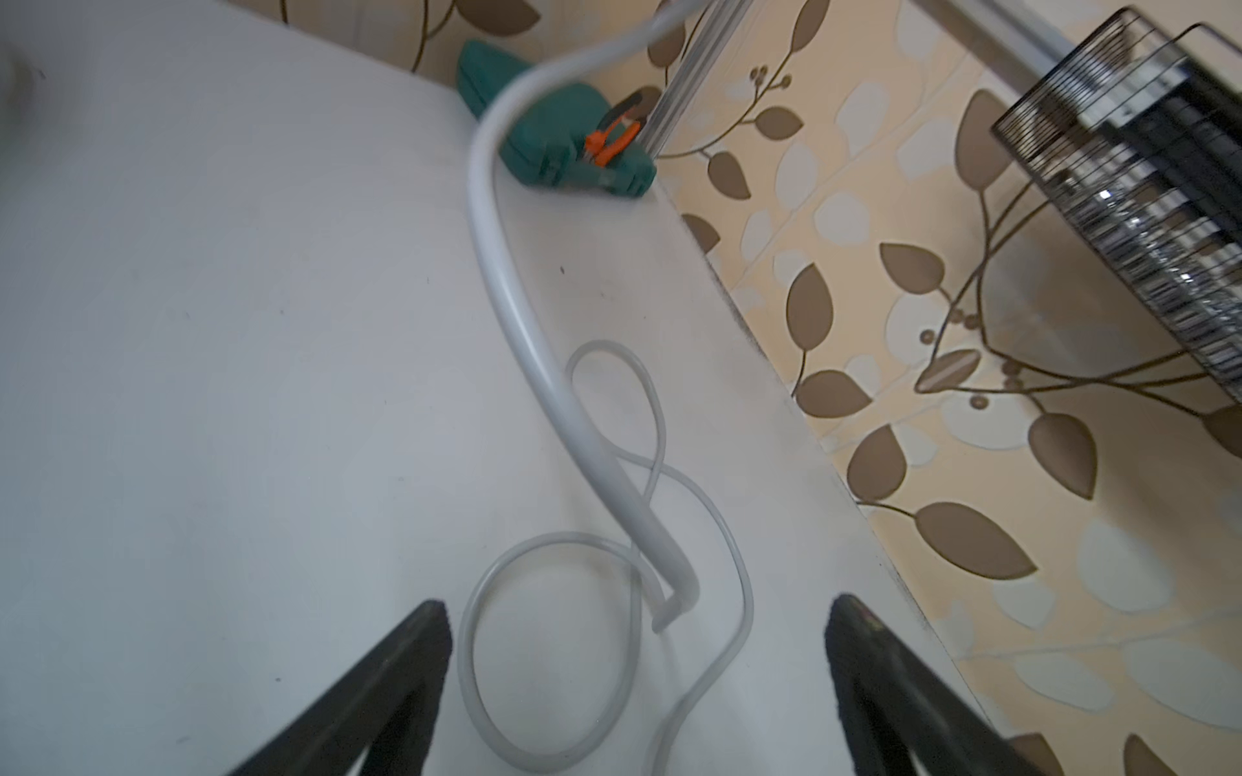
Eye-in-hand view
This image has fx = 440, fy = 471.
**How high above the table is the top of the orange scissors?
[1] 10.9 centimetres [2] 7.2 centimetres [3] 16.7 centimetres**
2

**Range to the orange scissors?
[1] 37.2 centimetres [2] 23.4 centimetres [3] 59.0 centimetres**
3

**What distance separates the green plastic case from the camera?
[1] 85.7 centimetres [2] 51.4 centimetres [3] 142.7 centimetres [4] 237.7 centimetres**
2

